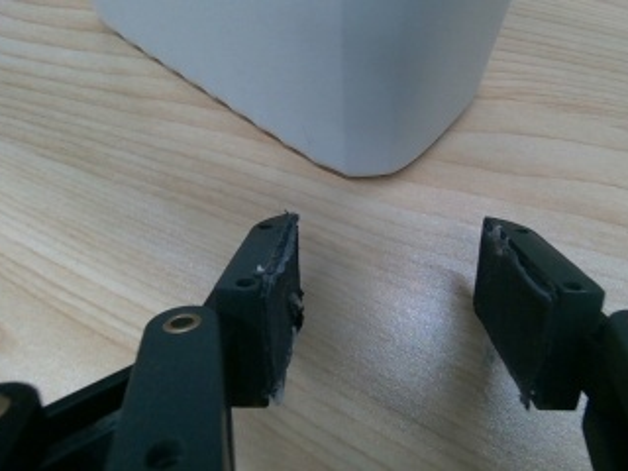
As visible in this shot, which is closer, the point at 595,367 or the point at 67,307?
the point at 595,367

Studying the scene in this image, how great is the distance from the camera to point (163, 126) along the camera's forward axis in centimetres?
14.3

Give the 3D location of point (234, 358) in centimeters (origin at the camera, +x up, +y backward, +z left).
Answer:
(-2.1, -7.3, 1.3)

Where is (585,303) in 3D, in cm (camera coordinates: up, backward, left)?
(-1.1, -6.4, -4.4)

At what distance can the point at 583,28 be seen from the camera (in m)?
0.161

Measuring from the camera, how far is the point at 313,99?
104 millimetres

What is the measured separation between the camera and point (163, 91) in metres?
0.151

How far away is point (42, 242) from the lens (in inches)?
4.87

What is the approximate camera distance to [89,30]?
171mm

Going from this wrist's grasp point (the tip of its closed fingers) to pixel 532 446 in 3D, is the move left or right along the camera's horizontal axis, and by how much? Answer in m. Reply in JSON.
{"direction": "right", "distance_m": 0.029}

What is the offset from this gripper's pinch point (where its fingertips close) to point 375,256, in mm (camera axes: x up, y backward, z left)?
(3, -5, 2)

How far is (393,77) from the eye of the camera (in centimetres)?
9.1

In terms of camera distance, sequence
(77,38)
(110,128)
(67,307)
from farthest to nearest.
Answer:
(77,38) → (110,128) → (67,307)

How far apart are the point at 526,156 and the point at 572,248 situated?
0.111 ft

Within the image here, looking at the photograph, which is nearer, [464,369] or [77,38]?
[464,369]

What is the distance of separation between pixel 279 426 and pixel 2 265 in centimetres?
8.6

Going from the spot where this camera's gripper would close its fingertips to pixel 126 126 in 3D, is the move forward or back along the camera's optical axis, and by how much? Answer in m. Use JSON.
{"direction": "forward", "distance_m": 0.033}

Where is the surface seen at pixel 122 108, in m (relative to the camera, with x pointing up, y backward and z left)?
(0.042, -0.148, 0.063)

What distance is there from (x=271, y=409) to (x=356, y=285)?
0.119ft

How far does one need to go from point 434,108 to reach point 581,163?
0.185 ft

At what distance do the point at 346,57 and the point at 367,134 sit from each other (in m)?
0.022

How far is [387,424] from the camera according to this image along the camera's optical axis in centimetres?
9.4

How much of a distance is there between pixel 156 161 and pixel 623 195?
0.143 metres

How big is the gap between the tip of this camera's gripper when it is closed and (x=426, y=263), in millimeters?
11

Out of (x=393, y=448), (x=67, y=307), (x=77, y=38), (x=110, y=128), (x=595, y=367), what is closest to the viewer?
(x=595, y=367)

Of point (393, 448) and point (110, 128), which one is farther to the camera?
point (110, 128)

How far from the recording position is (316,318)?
108mm
